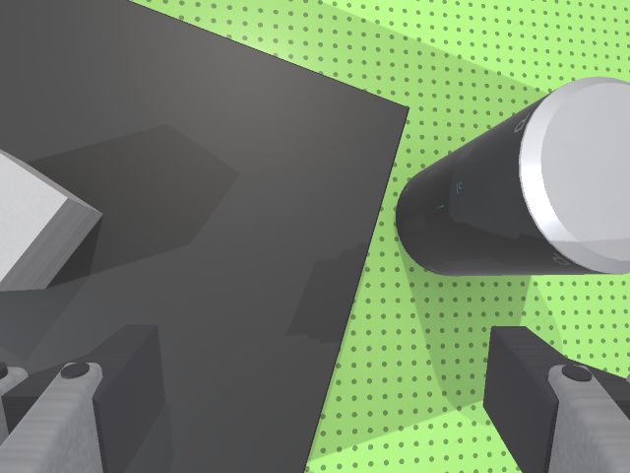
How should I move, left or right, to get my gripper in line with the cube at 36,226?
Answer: I'm going with left.
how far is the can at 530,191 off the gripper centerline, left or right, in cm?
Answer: Estimate: 6.4 centimeters to the right.
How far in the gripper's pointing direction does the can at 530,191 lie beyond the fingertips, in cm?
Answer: The can at 530,191: 4.3 centimeters.
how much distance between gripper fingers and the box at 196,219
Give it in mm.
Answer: roughly 65 millimeters
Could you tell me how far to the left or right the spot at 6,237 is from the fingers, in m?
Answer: 0.077 meters to the left, more or less.
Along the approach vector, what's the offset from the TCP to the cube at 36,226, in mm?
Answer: 9 millimeters.
